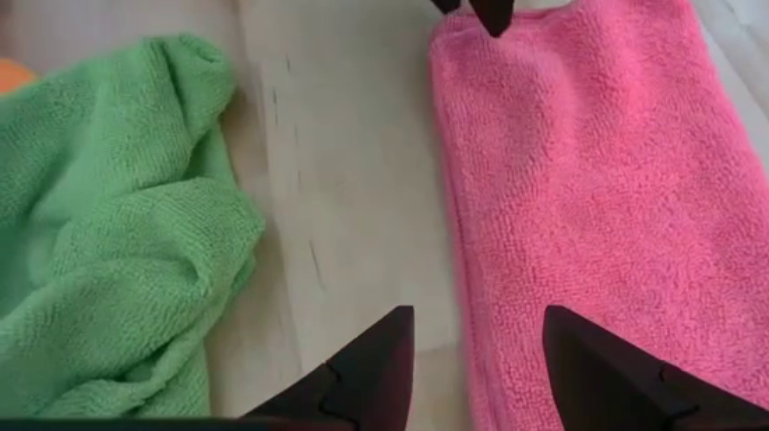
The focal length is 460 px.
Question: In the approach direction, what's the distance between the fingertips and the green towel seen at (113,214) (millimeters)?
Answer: approximately 65 millimeters

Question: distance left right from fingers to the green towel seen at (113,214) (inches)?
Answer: 5.3 inches to the left

